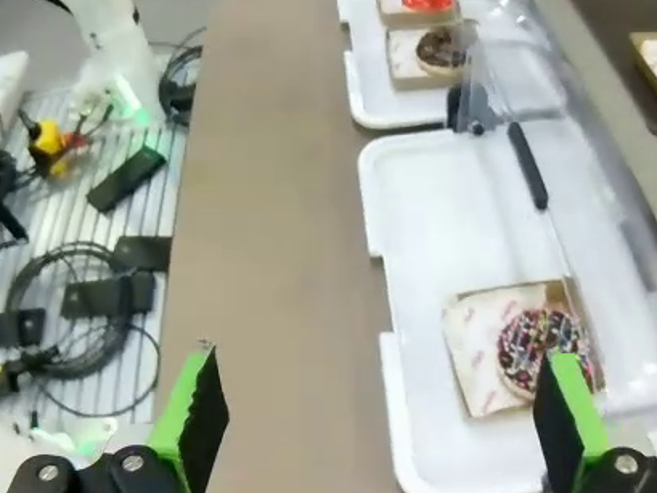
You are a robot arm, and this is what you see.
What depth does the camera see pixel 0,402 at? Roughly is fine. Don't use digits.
thirty inches
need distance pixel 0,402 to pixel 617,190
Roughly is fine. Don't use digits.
thirty-three inches
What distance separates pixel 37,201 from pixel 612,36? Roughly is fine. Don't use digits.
thirty-nine inches
